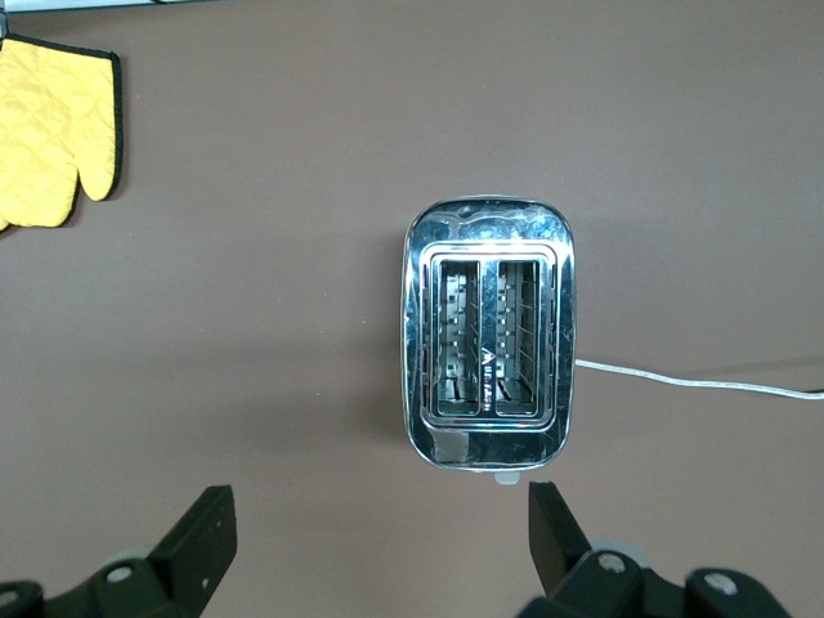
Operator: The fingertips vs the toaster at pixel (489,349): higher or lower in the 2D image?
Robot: The fingertips are lower in the 2D image.
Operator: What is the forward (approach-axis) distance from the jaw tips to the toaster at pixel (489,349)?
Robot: Close to 0.293 metres.
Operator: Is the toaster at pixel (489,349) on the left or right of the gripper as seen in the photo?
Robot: Should be right.
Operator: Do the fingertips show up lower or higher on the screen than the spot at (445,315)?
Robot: The fingertips are lower in the frame.
